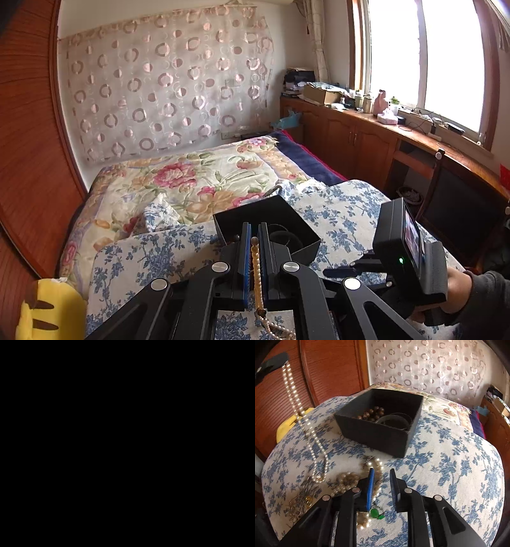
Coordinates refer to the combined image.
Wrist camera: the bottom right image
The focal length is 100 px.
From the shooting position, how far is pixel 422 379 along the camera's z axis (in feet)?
4.651

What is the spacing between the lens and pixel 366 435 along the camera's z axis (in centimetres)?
14.6

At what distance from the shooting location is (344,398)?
332 mm

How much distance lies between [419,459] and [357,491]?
0.361ft

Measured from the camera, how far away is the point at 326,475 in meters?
0.138

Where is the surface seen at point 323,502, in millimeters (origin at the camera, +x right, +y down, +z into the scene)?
(-45, 42, 56)

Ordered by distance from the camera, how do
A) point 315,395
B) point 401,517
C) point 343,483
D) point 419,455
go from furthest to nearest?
point 315,395, point 419,455, point 343,483, point 401,517

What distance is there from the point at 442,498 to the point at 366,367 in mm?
2394

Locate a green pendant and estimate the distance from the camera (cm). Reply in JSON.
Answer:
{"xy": [374, 512], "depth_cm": 9.9}

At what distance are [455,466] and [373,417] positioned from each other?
19.4cm

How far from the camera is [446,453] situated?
148 millimetres

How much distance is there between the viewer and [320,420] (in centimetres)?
24.6

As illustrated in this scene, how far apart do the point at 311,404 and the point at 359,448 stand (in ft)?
2.962

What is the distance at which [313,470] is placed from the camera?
14.5 cm

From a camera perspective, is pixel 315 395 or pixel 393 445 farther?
pixel 315 395

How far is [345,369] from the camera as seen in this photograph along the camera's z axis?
0.788 m

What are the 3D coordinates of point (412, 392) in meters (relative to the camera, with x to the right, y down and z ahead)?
(0.367, -0.670, 1.024)

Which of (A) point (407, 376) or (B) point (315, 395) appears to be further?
(A) point (407, 376)
